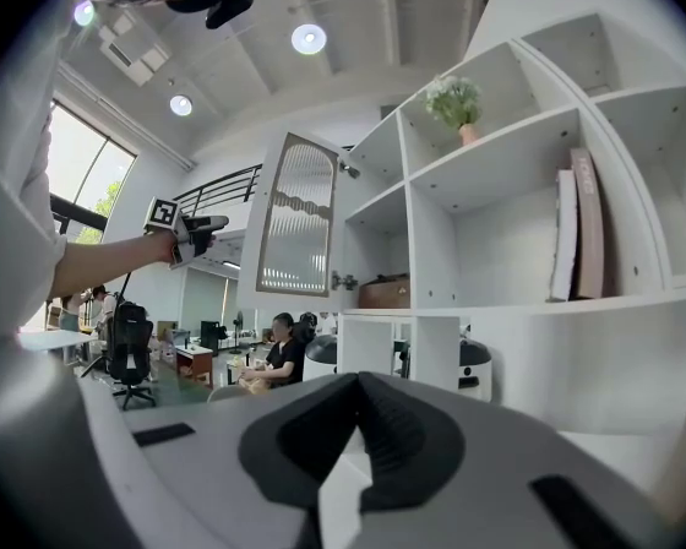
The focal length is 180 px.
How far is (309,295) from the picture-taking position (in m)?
0.524

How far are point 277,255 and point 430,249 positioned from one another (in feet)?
1.292

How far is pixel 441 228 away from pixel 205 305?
6.440 meters

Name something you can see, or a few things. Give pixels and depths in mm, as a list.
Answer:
- open door (299, 216): 541 mm

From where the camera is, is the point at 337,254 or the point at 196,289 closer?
the point at 337,254

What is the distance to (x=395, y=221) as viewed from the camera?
0.598 metres

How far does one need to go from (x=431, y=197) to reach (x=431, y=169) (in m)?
0.107

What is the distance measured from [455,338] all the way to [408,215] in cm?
34.4

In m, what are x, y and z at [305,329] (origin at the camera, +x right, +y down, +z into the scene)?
(-0.374, 0.537, 1.778)

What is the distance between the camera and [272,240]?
0.490 meters

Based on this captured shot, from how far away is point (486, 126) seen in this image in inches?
16.32

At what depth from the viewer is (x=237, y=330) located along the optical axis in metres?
5.632

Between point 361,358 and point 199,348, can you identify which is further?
point 199,348

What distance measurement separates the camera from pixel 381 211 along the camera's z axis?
547 mm

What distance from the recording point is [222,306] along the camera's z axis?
5.471 m

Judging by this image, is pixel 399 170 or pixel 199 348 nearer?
pixel 399 170

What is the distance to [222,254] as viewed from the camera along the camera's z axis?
13.749 ft

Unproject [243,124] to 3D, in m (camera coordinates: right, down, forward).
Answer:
(-2.306, -3.369, 3.289)
